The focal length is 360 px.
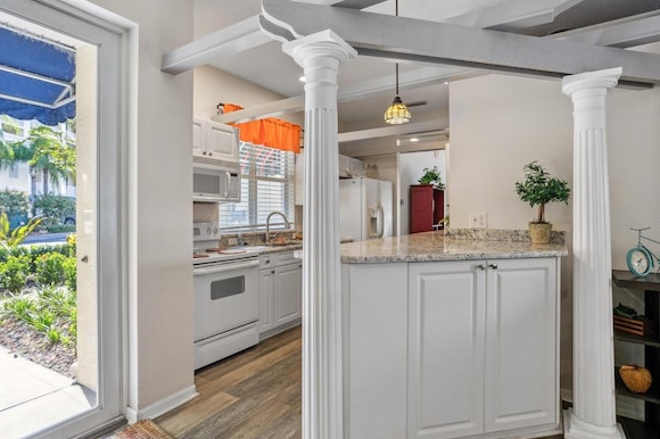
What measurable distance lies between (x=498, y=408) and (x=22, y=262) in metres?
2.67

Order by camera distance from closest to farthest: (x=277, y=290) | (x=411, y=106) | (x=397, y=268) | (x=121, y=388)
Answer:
(x=397, y=268), (x=121, y=388), (x=277, y=290), (x=411, y=106)

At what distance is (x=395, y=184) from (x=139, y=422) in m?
5.04

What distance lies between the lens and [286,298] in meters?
3.88

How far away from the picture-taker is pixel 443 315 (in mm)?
1885

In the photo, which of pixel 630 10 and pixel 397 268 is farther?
pixel 630 10

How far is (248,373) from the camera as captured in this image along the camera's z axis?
9.45 ft

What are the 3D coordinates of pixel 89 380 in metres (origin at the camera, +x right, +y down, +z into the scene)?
(-1.42, 0.95, 2.13)

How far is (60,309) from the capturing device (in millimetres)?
2058

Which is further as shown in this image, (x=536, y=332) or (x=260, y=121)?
(x=260, y=121)

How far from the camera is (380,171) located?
251 inches

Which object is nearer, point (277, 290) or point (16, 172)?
point (16, 172)

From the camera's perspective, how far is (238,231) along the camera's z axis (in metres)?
4.21

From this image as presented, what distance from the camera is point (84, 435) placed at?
2.04 m

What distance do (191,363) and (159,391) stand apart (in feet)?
0.86

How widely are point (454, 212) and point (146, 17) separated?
8.27 ft

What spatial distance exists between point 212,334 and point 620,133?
3.31 m

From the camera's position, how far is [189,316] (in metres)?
2.53

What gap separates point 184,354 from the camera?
8.17 ft

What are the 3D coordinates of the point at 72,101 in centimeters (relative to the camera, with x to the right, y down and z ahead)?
(-146, -67, 207)

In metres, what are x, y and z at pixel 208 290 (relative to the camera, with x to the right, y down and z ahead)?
(-1.00, 0.59, 3.00)

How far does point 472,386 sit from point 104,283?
2168 millimetres

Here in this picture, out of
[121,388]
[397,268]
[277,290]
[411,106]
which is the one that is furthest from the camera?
[411,106]
